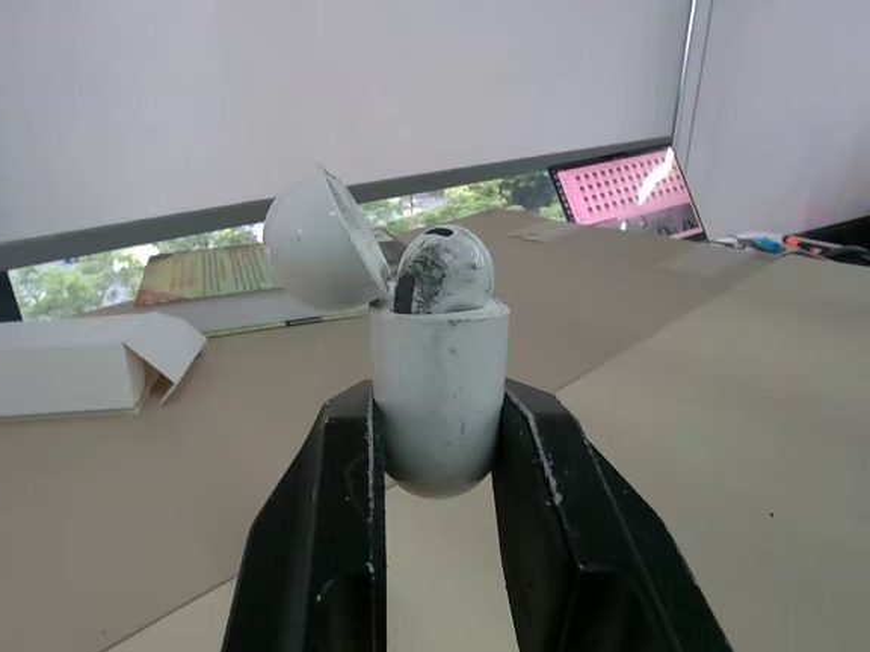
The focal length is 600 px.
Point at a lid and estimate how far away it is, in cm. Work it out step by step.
Position in the image: (328, 260)
Edges: (289, 189), (354, 306)
Span in pixels = sqrt((354 - 289)^2 + (306 - 189)^2) = 134 px
True span ≈ 1.7 cm
Depth = focal length * true span / span in pixels = 600 * 1.7 / 134 = 7.6 cm
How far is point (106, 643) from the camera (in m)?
0.174
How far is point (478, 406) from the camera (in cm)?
8.0
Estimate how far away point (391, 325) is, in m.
0.076
